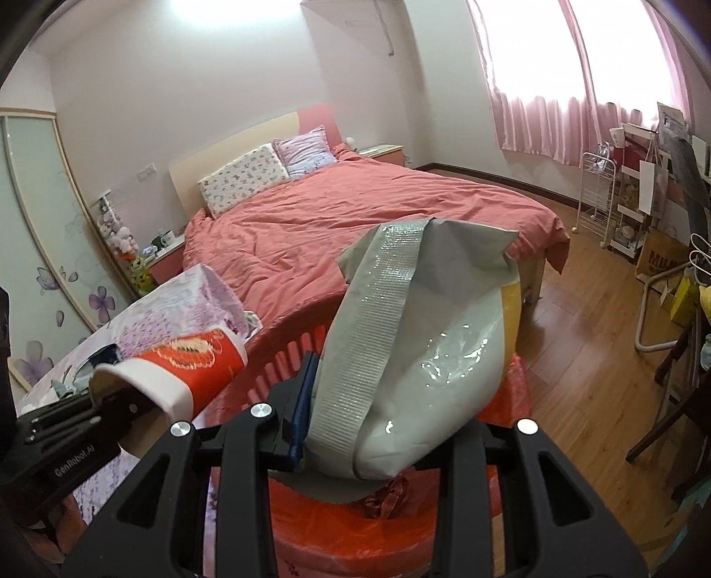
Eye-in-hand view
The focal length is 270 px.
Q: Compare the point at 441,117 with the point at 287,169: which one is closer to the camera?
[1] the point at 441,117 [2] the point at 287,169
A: 2
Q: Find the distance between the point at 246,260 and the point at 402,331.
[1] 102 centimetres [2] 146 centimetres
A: 1
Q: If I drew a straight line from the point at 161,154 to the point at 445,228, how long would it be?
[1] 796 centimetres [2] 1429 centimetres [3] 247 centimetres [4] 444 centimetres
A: 3
